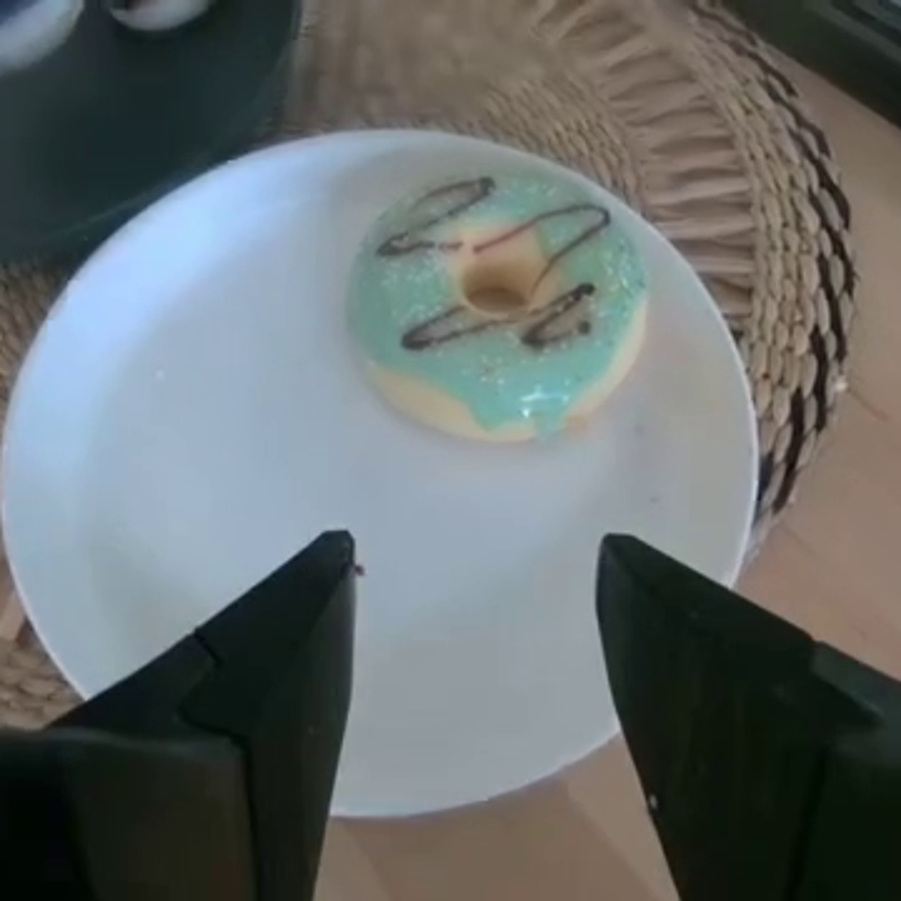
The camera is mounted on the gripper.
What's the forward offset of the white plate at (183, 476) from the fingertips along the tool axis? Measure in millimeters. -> approximately 115 mm
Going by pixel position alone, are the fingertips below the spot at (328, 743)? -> nope
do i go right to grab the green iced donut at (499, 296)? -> yep
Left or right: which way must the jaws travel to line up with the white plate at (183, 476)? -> left
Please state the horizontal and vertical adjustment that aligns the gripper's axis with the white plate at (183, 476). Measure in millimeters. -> left: 73 mm, down: 31 mm
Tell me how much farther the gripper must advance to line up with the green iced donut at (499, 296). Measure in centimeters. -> approximately 13.0 cm
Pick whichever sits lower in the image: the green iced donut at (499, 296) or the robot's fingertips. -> the robot's fingertips
